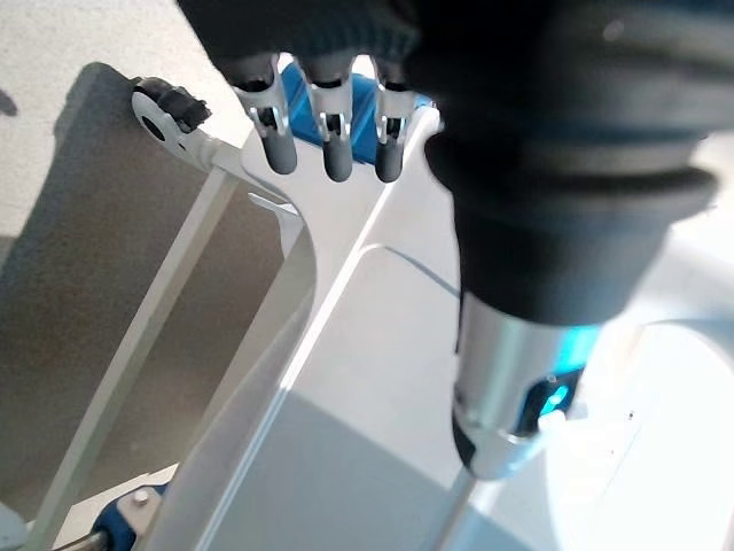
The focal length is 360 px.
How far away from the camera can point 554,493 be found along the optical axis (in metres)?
0.154

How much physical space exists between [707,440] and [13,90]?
0.674 m

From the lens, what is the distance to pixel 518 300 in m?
0.064

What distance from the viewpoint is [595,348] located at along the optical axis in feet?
0.559

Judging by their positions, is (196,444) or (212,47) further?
(196,444)

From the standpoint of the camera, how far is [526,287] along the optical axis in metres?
0.062

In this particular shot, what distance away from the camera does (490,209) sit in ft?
0.188

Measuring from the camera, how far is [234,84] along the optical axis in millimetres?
113

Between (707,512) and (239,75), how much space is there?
24.8cm

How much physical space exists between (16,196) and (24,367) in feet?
0.830

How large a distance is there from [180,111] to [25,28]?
183 millimetres

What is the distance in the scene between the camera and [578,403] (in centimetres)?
17.0

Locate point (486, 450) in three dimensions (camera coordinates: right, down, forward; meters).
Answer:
(0.029, 0.040, 0.093)

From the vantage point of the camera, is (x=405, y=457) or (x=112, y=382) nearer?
(x=405, y=457)

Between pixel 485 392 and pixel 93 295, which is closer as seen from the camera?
pixel 485 392

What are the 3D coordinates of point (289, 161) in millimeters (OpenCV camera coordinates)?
(-40, -62, 167)

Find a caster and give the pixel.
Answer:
(168, 109)

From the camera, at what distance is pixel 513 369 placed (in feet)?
0.243
